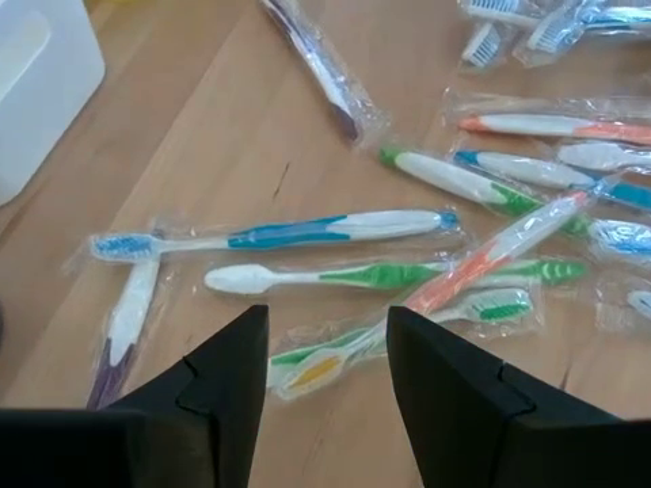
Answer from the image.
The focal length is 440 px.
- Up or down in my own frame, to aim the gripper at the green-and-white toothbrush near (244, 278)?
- Down
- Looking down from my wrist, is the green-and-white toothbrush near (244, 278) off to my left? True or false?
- True
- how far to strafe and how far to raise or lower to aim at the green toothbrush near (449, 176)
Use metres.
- 0.076 m right, 0.012 m up
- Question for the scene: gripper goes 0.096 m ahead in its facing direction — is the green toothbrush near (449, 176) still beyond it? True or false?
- True
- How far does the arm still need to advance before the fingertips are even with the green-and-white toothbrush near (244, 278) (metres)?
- 0.094 m
